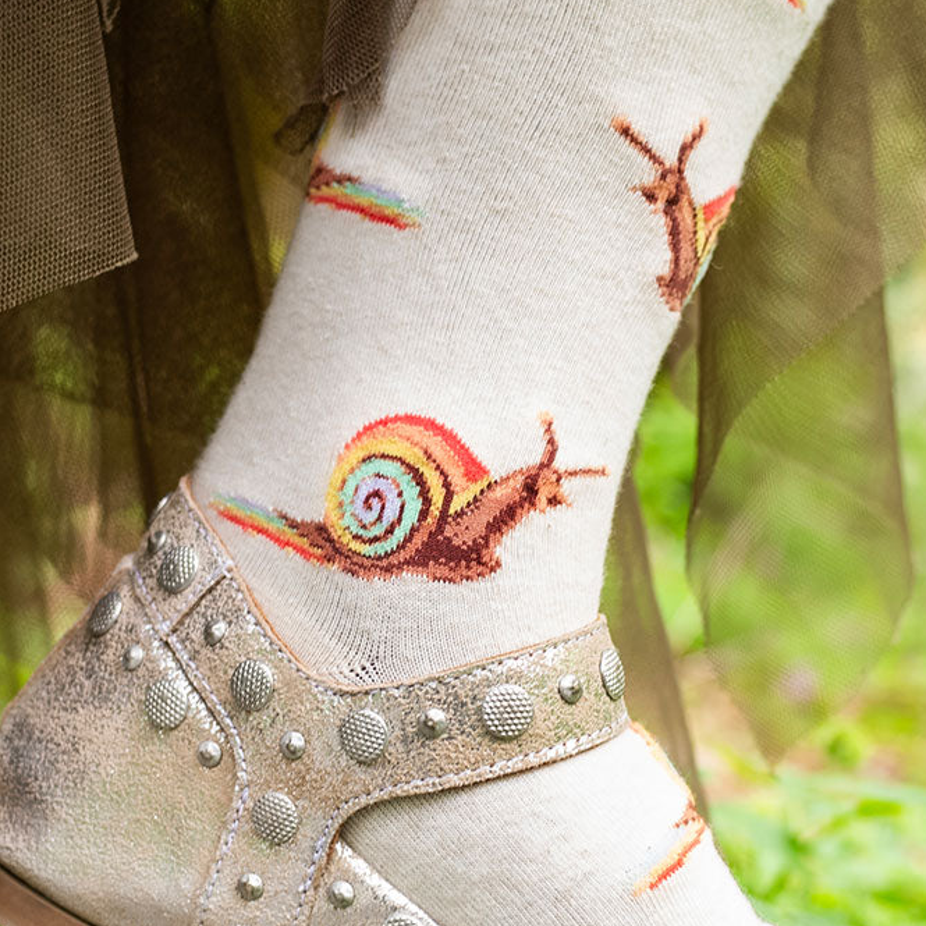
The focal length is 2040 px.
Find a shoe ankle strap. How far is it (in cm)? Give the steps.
Location: (334, 741)
Endpoints: (159, 726), (621, 706)
Apparent size = √((621 - 159)² + (726 - 706)²) = 462 px
Physical size ≈ 8.8 cm
Distance = focal length · physical size / apparent size = 2040 · 8.8 / 462 = 38.9 cm
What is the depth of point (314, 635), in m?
0.39
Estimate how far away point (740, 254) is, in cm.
46.2
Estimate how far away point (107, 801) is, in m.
0.40
